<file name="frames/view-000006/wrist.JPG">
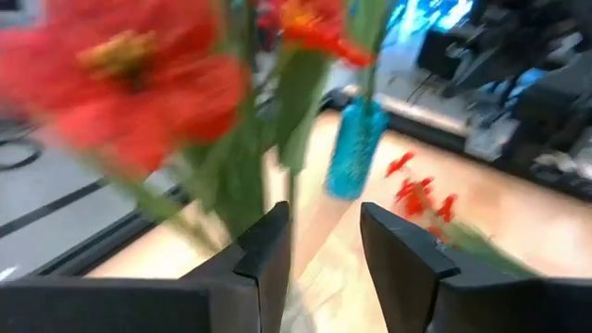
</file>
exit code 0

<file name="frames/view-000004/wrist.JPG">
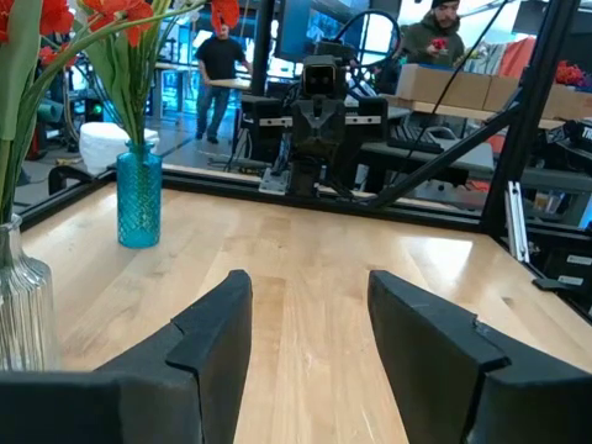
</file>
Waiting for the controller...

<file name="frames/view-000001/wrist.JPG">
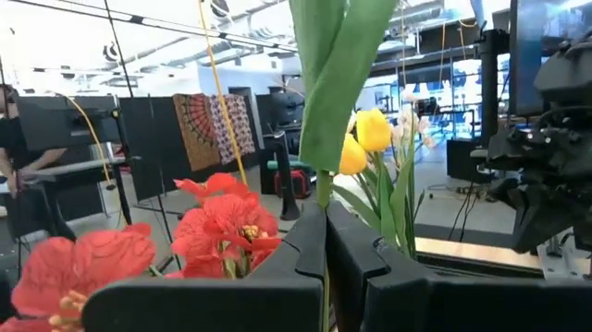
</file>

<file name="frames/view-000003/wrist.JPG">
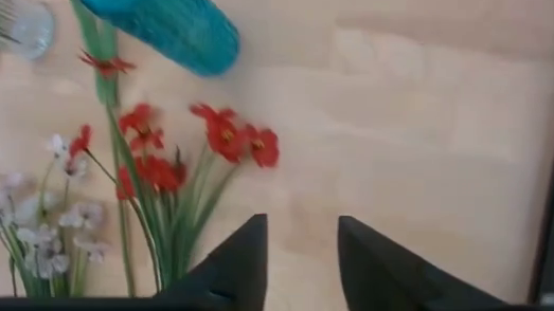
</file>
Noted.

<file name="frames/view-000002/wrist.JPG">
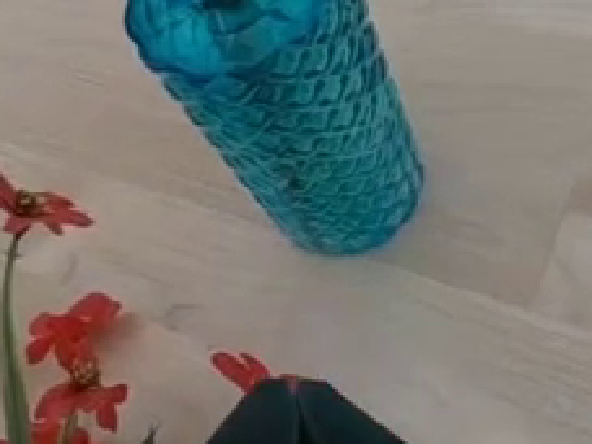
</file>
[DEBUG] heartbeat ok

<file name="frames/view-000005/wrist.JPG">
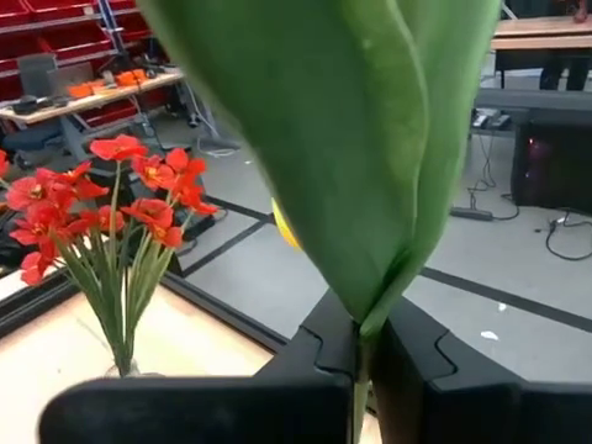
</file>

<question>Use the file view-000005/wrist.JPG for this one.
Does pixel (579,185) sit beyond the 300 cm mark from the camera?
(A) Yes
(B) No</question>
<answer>(B) No</answer>
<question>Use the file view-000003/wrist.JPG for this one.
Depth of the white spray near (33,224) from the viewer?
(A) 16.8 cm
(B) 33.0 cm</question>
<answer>(B) 33.0 cm</answer>
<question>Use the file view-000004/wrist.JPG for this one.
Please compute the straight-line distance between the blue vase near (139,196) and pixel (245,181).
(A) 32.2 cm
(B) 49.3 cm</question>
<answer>(A) 32.2 cm</answer>
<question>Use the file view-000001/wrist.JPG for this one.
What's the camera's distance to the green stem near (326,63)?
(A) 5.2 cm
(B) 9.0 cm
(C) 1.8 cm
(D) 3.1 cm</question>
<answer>(B) 9.0 cm</answer>
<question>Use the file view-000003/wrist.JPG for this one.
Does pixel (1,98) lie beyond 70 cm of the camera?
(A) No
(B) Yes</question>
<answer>(A) No</answer>
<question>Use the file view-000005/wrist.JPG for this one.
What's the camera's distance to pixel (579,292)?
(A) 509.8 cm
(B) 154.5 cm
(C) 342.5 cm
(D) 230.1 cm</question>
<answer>(B) 154.5 cm</answer>
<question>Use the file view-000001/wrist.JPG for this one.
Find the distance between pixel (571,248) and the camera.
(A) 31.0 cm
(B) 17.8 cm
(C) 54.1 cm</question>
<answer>(C) 54.1 cm</answer>
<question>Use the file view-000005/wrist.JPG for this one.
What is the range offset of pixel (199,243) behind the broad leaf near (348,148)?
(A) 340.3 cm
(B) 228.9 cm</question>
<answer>(B) 228.9 cm</answer>
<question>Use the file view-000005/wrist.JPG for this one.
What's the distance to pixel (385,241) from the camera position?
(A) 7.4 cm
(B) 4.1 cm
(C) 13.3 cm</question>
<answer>(A) 7.4 cm</answer>
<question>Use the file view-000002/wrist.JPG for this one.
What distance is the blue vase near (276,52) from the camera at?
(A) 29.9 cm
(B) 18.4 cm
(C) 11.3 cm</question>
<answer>(B) 18.4 cm</answer>
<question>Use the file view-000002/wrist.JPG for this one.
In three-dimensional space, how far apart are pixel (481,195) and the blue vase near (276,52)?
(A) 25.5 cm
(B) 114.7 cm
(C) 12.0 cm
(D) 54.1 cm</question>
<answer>(C) 12.0 cm</answer>
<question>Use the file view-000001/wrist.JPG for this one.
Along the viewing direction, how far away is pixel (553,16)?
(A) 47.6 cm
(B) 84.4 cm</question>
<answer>(B) 84.4 cm</answer>
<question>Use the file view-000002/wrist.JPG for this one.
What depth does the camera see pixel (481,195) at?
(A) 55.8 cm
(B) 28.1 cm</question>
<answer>(B) 28.1 cm</answer>
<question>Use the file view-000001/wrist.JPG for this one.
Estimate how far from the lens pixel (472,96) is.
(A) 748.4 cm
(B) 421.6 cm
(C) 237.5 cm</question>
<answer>(B) 421.6 cm</answer>
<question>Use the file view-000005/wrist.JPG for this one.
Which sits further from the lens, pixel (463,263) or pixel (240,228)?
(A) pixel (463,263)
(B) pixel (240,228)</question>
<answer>(B) pixel (240,228)</answer>
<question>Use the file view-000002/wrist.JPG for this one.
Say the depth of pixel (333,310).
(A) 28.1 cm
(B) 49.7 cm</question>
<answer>(A) 28.1 cm</answer>
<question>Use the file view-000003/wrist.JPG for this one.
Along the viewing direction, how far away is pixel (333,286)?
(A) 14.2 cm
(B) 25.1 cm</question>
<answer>(B) 25.1 cm</answer>
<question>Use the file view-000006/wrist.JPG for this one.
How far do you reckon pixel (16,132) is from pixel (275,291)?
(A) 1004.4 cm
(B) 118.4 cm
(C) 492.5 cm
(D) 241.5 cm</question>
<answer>(D) 241.5 cm</answer>
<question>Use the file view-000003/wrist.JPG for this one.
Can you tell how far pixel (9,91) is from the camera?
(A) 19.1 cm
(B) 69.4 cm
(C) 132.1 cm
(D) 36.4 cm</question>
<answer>(D) 36.4 cm</answer>
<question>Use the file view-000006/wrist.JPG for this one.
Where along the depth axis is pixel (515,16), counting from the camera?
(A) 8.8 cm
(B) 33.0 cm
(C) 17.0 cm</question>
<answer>(B) 33.0 cm</answer>
